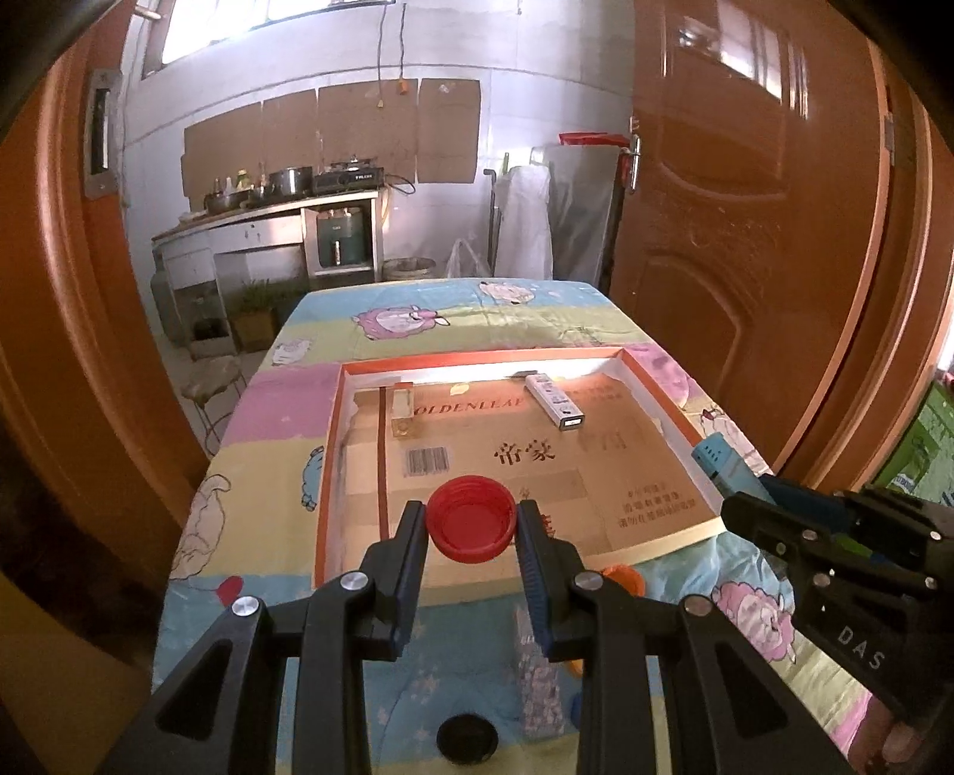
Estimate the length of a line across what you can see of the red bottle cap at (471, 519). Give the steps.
True size ≈ 3.0 cm
Edge pixels: (471, 475), (471, 564)
Size in pixels = 564 − 475 = 89 px
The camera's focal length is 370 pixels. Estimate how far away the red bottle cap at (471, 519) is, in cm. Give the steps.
Depth = focal length × true size ÷ size in pixels = 370 × 3.0 ÷ 89 = 12.5 cm
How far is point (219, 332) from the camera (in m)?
1.603
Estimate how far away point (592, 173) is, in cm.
118.6
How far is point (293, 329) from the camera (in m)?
0.469
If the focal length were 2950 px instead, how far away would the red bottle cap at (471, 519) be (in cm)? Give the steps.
Depth = focal length × true size ÷ size in pixels = 2950 × 3.0 ÷ 89 = 99.4 cm
